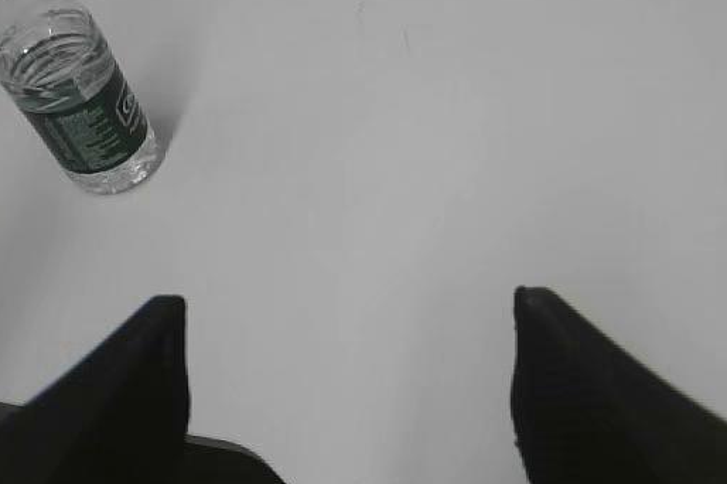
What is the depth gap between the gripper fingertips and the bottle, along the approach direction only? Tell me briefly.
That'd be 244 millimeters.
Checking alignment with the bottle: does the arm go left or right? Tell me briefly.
Left, that's it.
